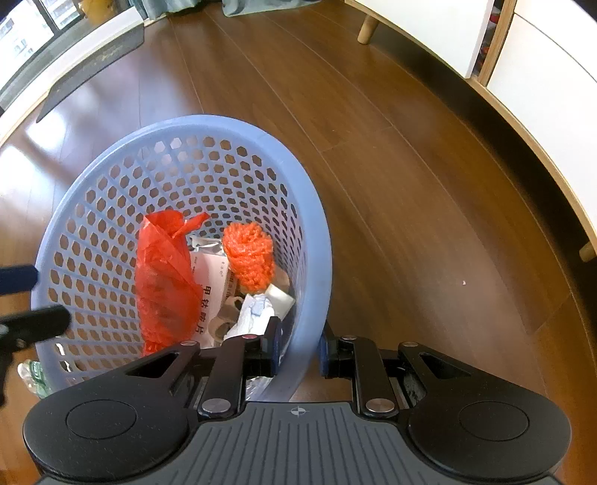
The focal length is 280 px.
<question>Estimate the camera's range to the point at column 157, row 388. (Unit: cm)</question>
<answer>Somewhere near 5.6 cm.</answer>
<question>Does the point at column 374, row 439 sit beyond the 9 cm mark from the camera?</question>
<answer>no</answer>
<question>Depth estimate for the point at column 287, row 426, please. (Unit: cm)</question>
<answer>4.9 cm, roughly.</answer>
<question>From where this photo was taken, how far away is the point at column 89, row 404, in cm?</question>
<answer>It's about 4.3 cm away.</answer>
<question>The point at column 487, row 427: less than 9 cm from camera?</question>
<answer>yes</answer>
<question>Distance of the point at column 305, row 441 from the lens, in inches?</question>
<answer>It's 1.7 in away.</answer>
